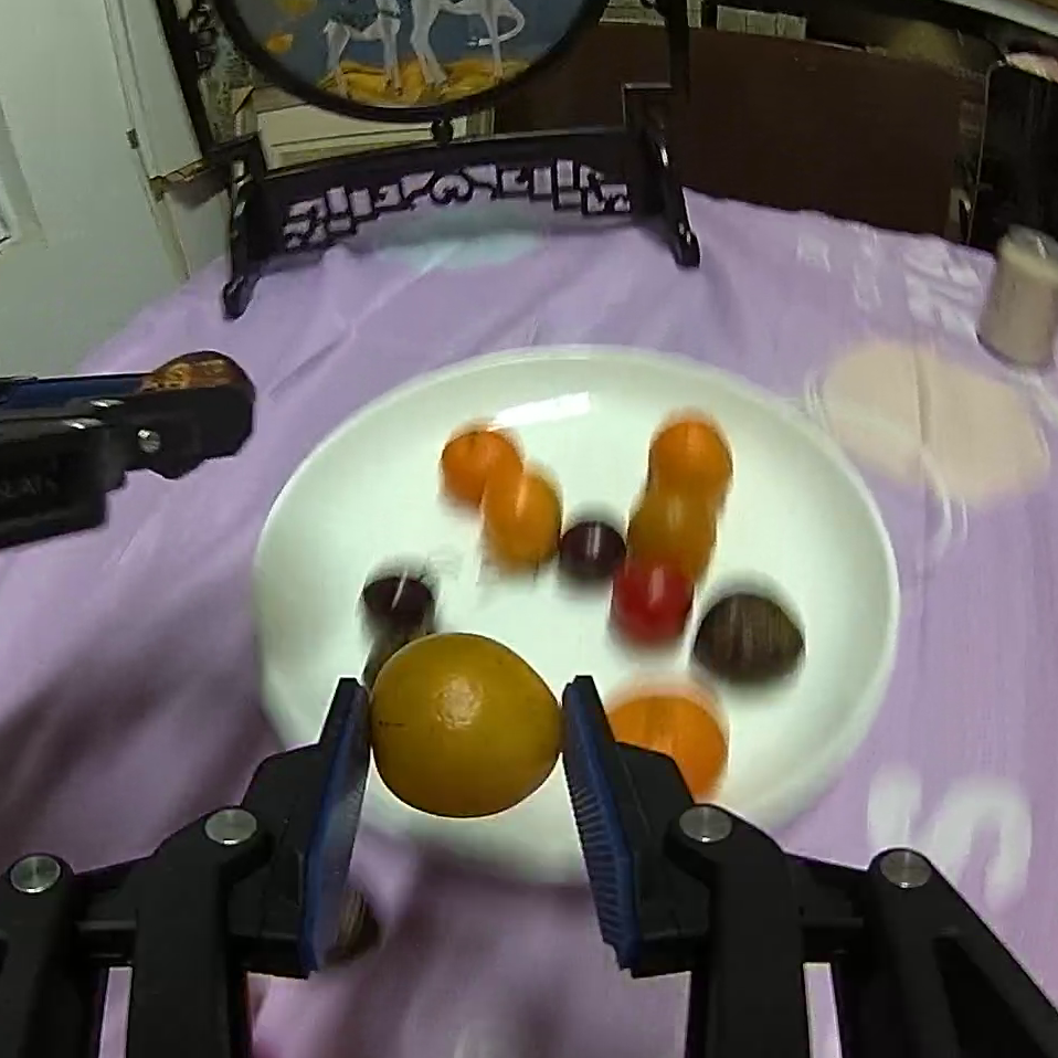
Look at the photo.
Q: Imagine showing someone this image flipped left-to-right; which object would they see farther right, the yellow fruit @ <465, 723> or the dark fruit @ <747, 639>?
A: the yellow fruit
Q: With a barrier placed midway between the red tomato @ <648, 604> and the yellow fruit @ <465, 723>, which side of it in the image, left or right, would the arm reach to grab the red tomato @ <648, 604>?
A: right
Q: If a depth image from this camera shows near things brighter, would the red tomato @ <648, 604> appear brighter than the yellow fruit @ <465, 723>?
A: no
